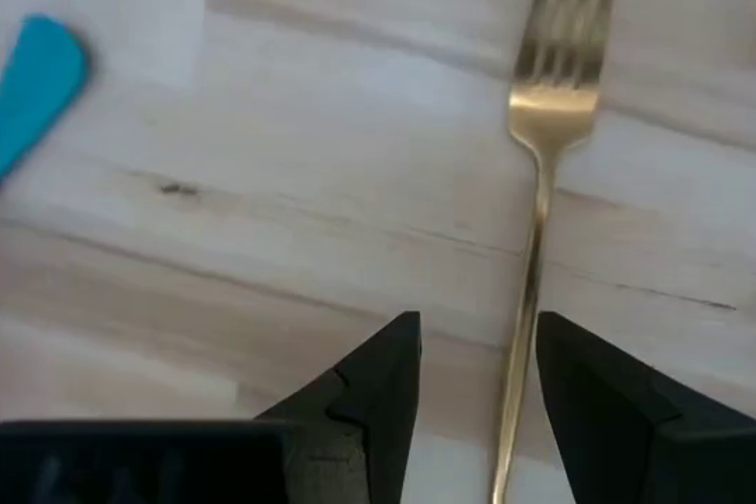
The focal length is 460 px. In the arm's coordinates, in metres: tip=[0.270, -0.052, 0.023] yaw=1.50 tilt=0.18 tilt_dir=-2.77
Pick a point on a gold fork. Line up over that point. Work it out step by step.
Gold fork: at (539, 196)
Where the gripper would land: (482, 293)
Offset right in the picture ≈ 0.016 m
Offset up in the picture ≈ 0.029 m
Picture right, in the arm's axes = (cos(yaw), sin(yaw)) = (cos(1.50), sin(1.50)) = (0.071, 0.997)
Picture up, in the arm's axes = (-sin(yaw), cos(yaw)) = (-0.997, 0.071)
Move = offset right × picture right + offset up × picture up = 0.016 × (0.071, 0.997) + 0.029 × (-0.997, 0.071) = (-0.028, 0.018) m
Goal = tip + move = (0.270, -0.052) + (-0.028, 0.018) = (0.242, -0.034) m
Length of the move = √((-0.028)² + 0.018²) = 0.033 m
Already lined up (within 0.02 m)? 0.033 ≥ 0.02, so no
